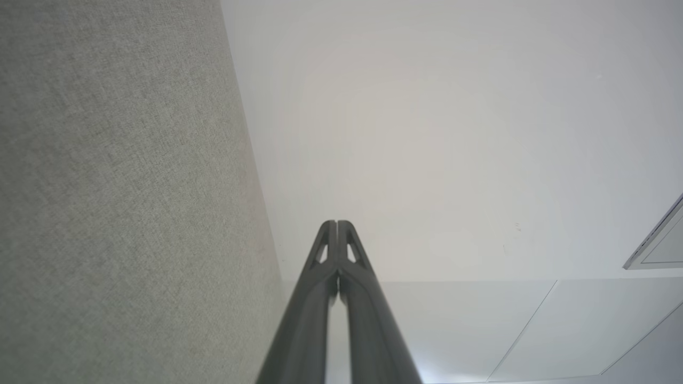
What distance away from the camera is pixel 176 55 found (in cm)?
18.5

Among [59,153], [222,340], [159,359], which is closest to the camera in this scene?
[59,153]

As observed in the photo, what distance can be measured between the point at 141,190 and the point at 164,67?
84 mm

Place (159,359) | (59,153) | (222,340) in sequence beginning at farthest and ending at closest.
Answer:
(222,340)
(159,359)
(59,153)

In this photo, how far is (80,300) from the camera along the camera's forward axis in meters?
0.116

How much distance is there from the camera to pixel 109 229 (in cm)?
13.2

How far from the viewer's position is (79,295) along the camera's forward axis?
0.116 metres

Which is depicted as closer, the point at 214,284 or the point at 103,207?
the point at 103,207

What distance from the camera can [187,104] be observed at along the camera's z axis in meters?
0.194

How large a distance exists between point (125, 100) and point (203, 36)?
11.0 centimetres

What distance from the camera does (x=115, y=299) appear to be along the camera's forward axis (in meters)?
0.134

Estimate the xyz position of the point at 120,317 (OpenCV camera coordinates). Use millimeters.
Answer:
(-118, 72, 136)

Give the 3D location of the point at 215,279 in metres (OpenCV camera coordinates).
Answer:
(-0.107, 0.082, 0.223)

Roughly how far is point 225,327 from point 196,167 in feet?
0.491

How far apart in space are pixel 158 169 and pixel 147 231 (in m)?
0.039

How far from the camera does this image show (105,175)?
13.0 cm

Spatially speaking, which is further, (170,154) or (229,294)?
(229,294)

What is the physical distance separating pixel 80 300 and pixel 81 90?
9.9 cm

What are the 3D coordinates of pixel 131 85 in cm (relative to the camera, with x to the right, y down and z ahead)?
(-12.0, -5.7, 14.6)

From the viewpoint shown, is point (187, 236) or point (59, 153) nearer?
point (59, 153)

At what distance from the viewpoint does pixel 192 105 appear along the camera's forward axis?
20.1cm

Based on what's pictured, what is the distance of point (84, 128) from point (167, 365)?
0.155 m

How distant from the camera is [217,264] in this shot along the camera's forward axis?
22.6 cm
